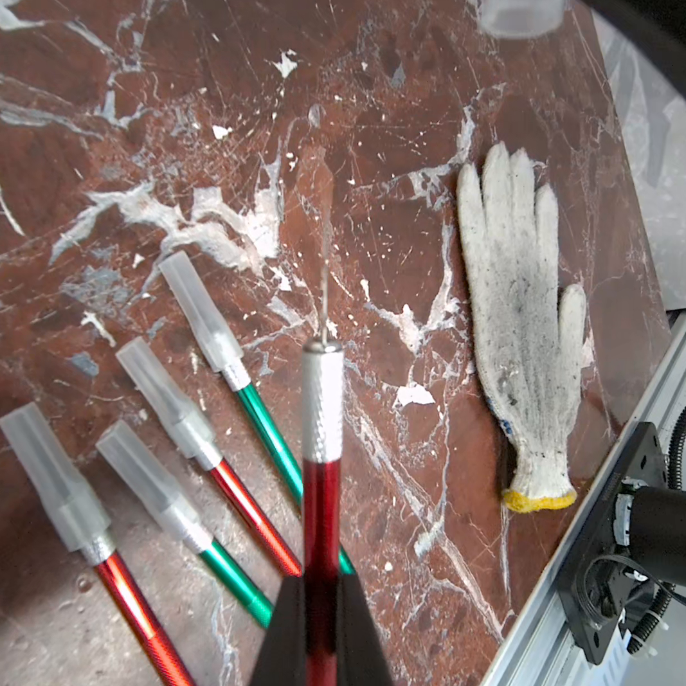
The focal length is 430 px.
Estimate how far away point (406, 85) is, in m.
0.242
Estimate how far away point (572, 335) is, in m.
0.324
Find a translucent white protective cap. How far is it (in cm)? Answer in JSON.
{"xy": [67, 497], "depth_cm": 12.2}
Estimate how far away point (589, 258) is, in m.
0.368
